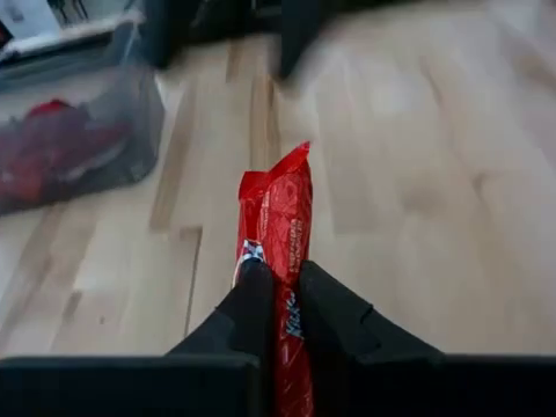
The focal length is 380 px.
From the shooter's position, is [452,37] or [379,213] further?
[452,37]

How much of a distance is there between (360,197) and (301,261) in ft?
0.509

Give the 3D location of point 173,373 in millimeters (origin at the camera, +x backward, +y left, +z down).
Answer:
(-34, 10, 15)

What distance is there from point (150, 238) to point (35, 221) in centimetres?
11.3

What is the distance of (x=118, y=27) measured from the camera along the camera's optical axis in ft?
1.065

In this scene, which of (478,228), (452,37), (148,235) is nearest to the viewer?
(478,228)

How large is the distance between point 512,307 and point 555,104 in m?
0.169

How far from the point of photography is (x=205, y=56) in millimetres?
426

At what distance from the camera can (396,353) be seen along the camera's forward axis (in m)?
0.059

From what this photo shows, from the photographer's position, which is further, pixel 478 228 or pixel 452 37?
pixel 452 37

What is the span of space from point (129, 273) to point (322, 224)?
130 mm

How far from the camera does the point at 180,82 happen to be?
397mm

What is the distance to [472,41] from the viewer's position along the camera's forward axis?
0.349m

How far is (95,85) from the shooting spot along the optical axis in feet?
1.213

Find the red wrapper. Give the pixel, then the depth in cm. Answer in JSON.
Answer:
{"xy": [279, 232], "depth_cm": 10.6}

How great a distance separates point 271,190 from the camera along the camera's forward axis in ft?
0.370

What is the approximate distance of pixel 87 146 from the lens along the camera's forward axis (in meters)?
0.266

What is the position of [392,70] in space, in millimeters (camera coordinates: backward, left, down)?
(-341, -100, -123)
